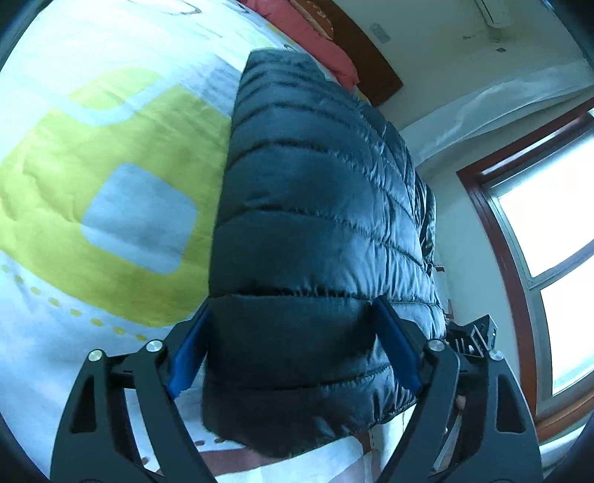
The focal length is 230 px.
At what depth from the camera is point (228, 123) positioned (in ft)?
0.671

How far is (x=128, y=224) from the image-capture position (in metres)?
0.101

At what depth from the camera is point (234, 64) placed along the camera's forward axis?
0.898ft

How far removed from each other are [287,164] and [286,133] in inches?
1.11

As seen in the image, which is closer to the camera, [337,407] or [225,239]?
[337,407]

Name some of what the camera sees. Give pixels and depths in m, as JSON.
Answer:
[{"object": "patterned bedsheet", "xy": [111, 156], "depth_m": 0.102}, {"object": "folded black puffer jacket", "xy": [316, 230], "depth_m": 0.115}]

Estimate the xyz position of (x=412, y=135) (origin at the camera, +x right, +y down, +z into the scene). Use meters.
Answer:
(0.486, -0.444, 0.809)

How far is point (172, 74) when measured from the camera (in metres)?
0.165

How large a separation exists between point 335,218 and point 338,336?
0.061m

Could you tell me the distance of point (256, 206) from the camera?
0.118m

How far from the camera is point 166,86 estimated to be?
154 mm

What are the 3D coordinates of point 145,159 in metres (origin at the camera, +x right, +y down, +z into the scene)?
(-0.102, -0.054, 0.122)

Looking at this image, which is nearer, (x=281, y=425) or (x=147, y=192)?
(x=281, y=425)

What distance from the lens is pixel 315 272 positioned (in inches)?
4.17

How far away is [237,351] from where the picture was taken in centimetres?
8.8

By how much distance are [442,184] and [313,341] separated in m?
1.155

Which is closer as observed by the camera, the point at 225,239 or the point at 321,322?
the point at 321,322

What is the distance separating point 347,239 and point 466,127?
3.241 feet
